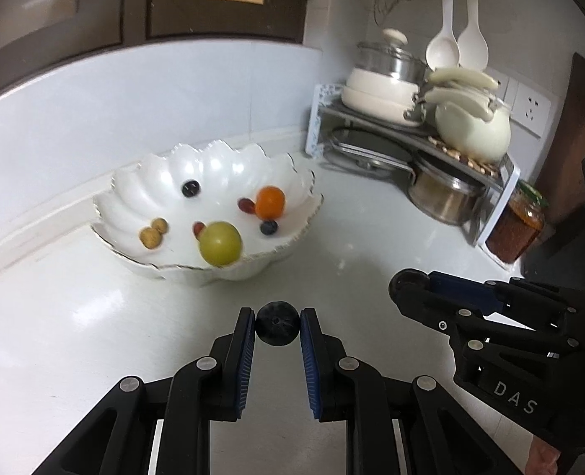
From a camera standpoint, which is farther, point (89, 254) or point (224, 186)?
point (224, 186)

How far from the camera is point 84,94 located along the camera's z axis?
0.740ft

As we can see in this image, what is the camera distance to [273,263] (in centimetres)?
30.8

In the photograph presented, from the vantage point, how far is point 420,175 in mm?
435

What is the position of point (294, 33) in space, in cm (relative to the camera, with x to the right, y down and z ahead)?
(1.3, -47.6, 46.2)

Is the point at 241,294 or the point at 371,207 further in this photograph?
the point at 371,207

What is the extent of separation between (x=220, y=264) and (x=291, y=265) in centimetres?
8.8

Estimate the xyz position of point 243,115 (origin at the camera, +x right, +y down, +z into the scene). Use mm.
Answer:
(-90, -234, 450)

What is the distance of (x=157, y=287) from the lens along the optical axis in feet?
0.841

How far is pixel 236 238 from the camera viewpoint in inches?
10.73

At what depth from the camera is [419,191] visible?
0.447 metres

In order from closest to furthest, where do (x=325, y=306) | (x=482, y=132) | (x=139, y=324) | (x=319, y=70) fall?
1. (x=139, y=324)
2. (x=325, y=306)
3. (x=482, y=132)
4. (x=319, y=70)

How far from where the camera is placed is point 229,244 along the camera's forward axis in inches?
10.43

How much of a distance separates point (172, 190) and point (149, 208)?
51mm

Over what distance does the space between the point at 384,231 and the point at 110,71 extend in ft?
1.568

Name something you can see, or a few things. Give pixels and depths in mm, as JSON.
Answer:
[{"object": "dark blueberry", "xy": [278, 331], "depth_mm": 115}, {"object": "white scalloped bowl", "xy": [133, 187], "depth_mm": 321}, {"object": "steel pot", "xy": [443, 196], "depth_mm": 407}, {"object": "corner rack", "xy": [426, 133], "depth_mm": 412}, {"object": "green fruit", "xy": [220, 243], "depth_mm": 261}]

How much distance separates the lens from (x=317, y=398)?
0.070 meters

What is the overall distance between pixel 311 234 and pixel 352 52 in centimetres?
51.8
